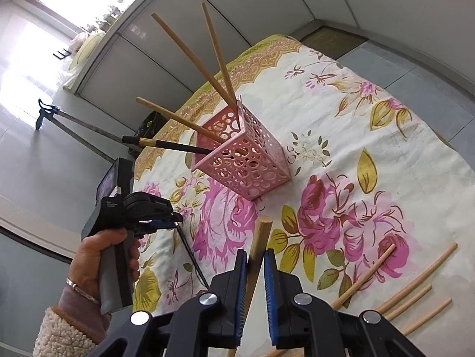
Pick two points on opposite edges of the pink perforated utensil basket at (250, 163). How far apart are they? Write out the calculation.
Physical size ≈ 12.1 cm
Opposite edges: (205, 122), (266, 191)
Size in pixels = √((266 - 205)² + (191 - 122)²) = 92 px
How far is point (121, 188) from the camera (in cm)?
25.7
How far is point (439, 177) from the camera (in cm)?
16.1
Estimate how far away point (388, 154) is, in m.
0.20
